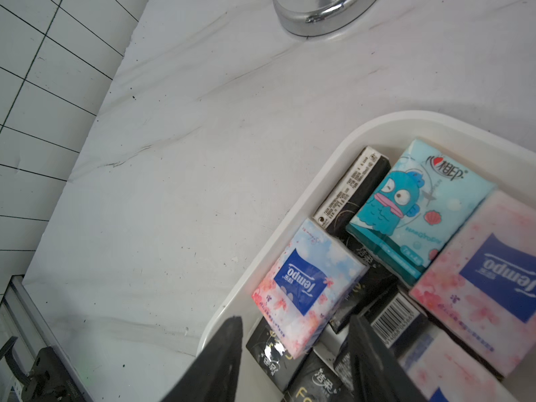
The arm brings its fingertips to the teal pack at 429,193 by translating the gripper 3.2 inches to the right, 1.2 inches up and 2.5 inches forward.
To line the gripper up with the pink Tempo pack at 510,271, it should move 4.4 inches to the right and 0.2 inches up.
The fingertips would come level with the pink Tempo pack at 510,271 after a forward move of 1.1 inches.
